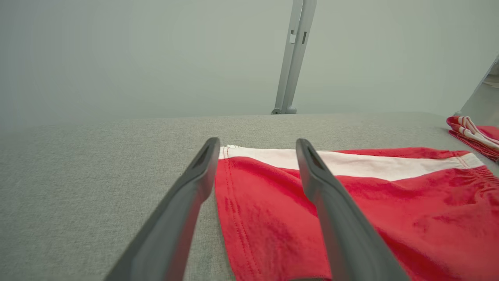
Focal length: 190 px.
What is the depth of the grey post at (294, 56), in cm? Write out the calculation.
True size ≈ 7.1 cm
Opposite edges: (283, 55), (303, 58)
Apparent size = √((303 − 283)² + (58 − 55)²) = 20 px
Depth = focal length × true size ÷ apparent size = 190 × 7.1 ÷ 20 = 67.5 cm
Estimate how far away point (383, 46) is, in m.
0.67
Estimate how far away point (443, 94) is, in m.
0.86
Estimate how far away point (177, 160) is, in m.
0.25
